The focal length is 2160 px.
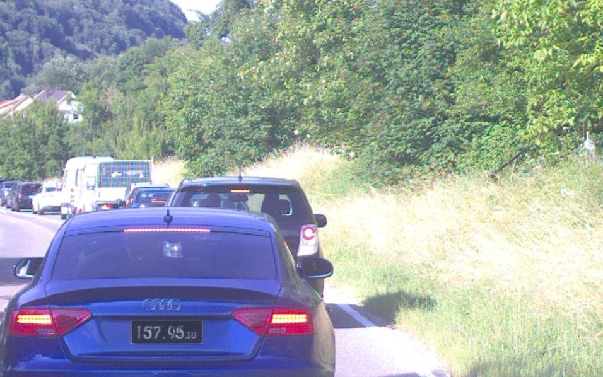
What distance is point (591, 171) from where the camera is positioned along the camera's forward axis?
128 ft

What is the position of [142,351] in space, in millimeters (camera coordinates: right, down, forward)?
(-783, 800, 10697)

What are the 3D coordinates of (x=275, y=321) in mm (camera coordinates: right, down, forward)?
(-129, 662, 10817)

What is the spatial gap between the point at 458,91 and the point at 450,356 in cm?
3358

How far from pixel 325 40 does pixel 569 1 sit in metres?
33.9

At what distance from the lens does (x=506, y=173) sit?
4571 centimetres

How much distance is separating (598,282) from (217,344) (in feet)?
37.6

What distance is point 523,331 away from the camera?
20.9 metres

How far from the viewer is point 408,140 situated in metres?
56.1

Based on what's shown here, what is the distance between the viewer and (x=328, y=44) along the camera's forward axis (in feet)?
211

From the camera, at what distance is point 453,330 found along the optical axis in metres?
20.9

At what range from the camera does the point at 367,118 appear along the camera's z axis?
210 feet

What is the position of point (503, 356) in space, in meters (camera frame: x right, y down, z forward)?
(1.68, 1.39, 17.96)

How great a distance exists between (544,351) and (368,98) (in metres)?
44.6

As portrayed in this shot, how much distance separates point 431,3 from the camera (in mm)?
54115

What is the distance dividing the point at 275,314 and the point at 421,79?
4363cm

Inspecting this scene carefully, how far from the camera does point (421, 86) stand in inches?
2125
